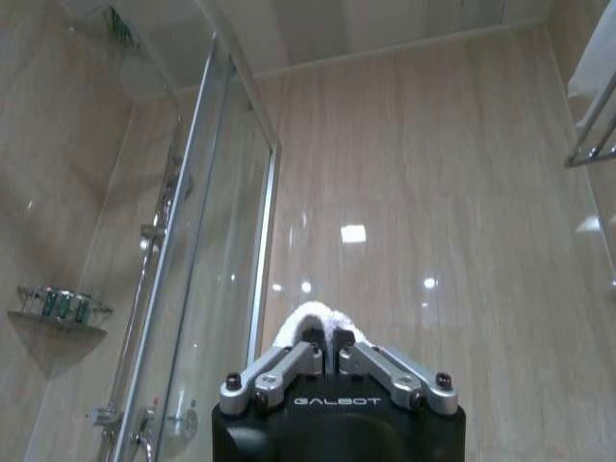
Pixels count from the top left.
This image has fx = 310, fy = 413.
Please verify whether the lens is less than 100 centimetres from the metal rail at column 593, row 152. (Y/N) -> Y
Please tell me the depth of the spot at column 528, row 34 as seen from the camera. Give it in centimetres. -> Approximately 119 centimetres.
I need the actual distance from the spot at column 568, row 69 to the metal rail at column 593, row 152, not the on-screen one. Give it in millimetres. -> About 489 millimetres apart.
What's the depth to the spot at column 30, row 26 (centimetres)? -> I'd estimate 121 centimetres.
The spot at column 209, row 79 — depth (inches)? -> Depth: 36 inches.
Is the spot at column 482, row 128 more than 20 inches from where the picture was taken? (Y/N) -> Y
